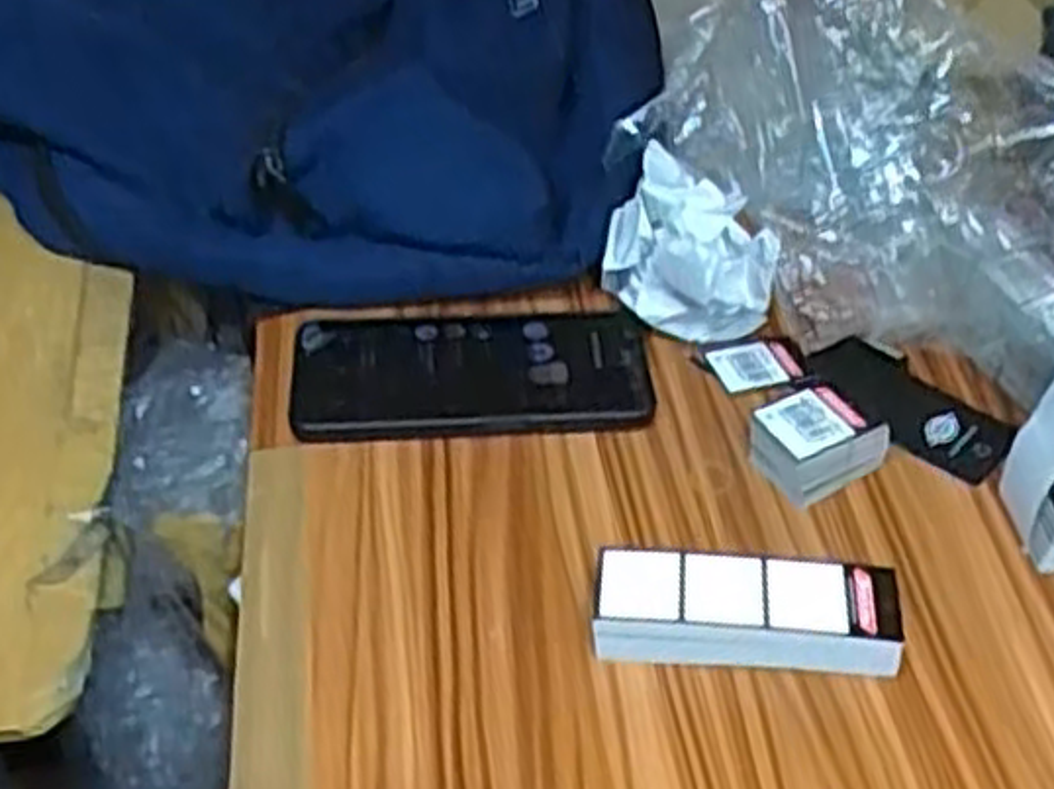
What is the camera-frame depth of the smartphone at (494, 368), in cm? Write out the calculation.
Edges: (291, 382), (650, 372)
Real size across the line of sight: about 17.4 cm
Apparent size = sqrt((650 - 291)^2 + (382 - 372)^2) = 359 px
Focal length: about 1270 px
Depth = focal length * real size / apparent size = 1270 * 17.4 / 359 = 61.6 cm
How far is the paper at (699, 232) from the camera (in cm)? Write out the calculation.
Edges: (613, 212), (766, 320)
Real size across the line of sight: about 9.3 cm
Apparent size = sqrt((766 - 613)^2 + (320 - 212)^2) = 187 px
Depth = focal length * real size / apparent size = 1270 * 9.3 / 187 = 63.2 cm
